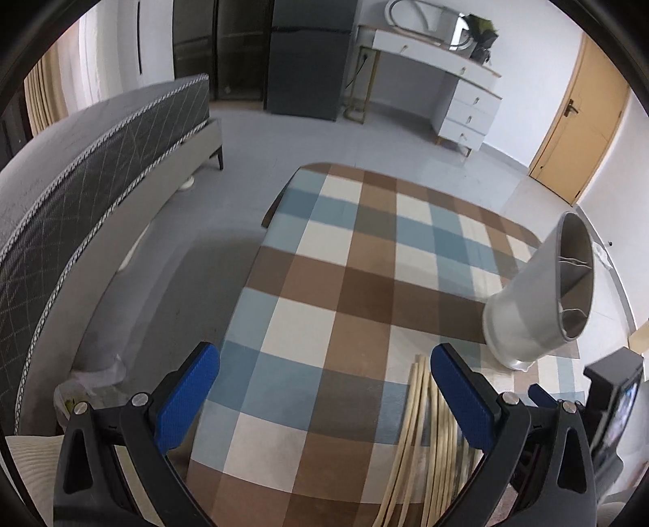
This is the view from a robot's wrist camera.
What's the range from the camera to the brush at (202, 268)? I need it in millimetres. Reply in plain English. There isn't a brush in this view.
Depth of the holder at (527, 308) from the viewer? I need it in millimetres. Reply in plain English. Judging by eye, the holder at (527, 308) is 193mm from the camera.
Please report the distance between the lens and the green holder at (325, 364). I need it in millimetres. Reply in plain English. The camera can't see the green holder from here.
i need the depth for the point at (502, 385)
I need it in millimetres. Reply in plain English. The range from the camera to the point at (502, 385) is 231mm.
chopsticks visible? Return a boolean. true
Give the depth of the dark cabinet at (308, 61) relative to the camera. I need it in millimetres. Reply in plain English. The z-distance from the camera to the dark cabinet at (308, 61) is 1083mm.
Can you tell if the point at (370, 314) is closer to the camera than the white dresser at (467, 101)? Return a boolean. true
